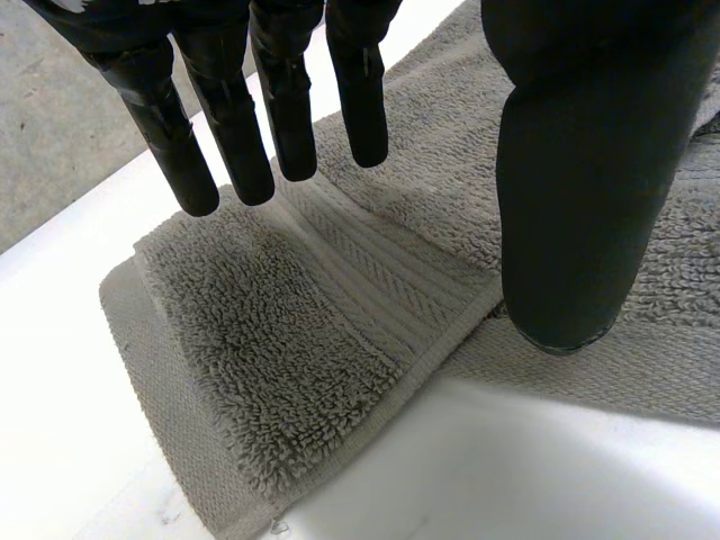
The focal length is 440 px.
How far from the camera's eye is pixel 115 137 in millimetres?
586

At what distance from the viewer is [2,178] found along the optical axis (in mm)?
527

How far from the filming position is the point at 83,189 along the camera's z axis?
0.577 m

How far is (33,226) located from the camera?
0.556 metres

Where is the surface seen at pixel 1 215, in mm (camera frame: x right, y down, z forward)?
(-440, -71, 535)

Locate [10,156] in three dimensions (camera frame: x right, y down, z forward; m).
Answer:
(-0.421, -0.141, 0.526)

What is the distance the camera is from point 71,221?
0.521 m

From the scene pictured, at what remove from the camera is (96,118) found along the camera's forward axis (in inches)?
22.35

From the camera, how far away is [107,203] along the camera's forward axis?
1.718ft

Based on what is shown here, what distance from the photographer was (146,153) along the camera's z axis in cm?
59.9

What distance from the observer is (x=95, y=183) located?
1.911ft

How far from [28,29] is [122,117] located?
0.410ft

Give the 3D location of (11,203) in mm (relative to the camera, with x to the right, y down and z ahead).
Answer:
(-429, -87, 538)
